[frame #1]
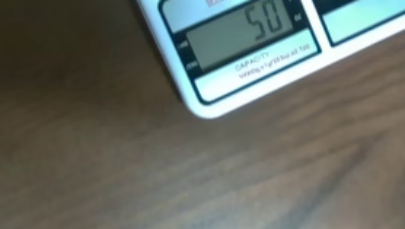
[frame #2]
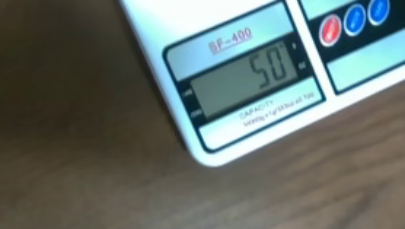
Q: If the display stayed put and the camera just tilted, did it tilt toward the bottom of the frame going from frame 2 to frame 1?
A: yes
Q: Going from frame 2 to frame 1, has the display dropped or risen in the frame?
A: risen
